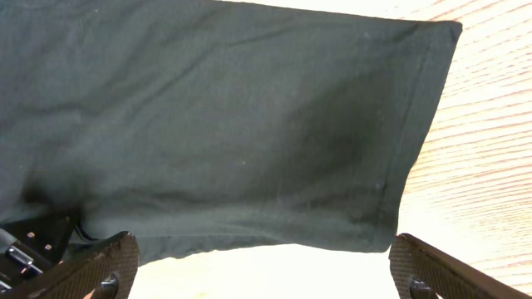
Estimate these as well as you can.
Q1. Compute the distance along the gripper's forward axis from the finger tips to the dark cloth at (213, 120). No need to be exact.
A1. 214 mm.

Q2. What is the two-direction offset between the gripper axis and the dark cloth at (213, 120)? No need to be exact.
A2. 57 mm to the left / 25 mm down.

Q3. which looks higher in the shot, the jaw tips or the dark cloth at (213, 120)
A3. The dark cloth at (213, 120).

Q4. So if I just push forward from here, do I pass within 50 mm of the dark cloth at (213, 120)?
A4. No.

